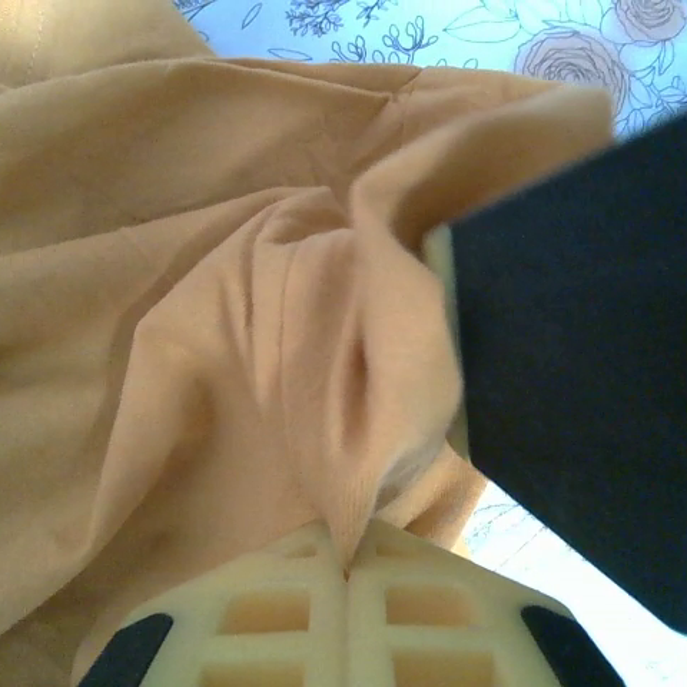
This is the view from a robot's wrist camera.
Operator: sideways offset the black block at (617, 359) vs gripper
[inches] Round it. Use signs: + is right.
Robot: 1
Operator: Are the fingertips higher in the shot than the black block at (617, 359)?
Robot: no
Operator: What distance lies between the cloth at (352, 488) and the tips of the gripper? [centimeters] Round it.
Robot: 2
